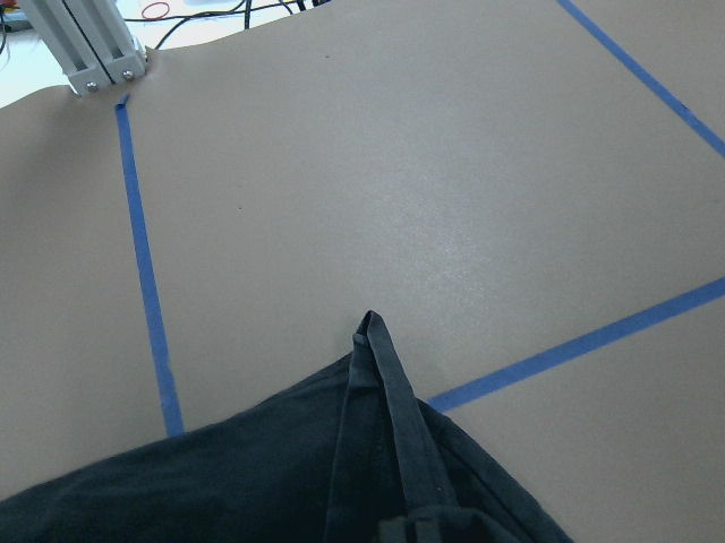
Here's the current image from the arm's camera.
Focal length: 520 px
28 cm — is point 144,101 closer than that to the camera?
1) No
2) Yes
1
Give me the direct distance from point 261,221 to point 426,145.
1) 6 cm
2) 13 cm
2
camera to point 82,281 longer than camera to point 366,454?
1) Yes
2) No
1
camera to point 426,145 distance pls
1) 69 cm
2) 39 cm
2
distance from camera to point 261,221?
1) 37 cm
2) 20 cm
1
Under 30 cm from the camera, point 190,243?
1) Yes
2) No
2
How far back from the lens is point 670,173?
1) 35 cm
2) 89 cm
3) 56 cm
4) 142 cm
1
